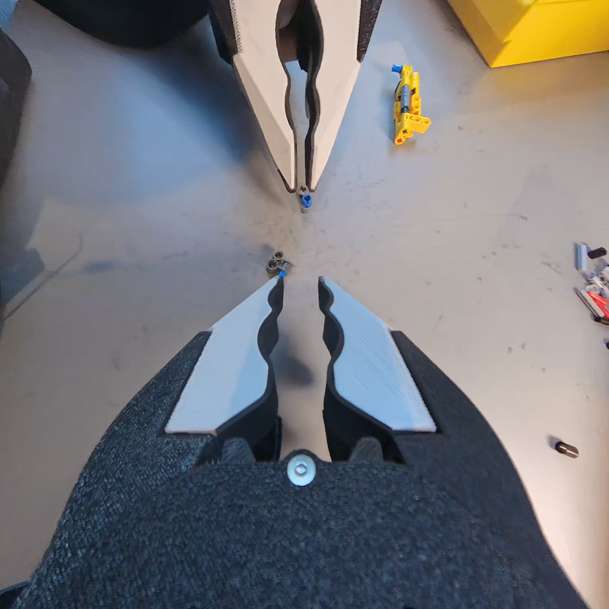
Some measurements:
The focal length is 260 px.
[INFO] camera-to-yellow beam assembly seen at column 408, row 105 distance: 8 inches
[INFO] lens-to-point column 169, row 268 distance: 6 inches
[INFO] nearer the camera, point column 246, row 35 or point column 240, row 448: Point column 240, row 448
